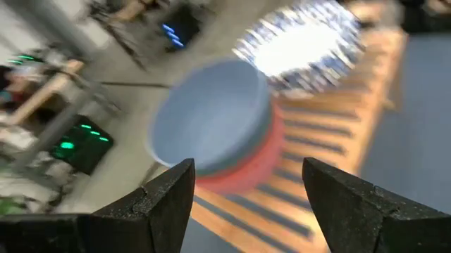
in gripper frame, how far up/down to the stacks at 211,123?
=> Down: 1.7 inches.
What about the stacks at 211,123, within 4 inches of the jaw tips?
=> Nope.
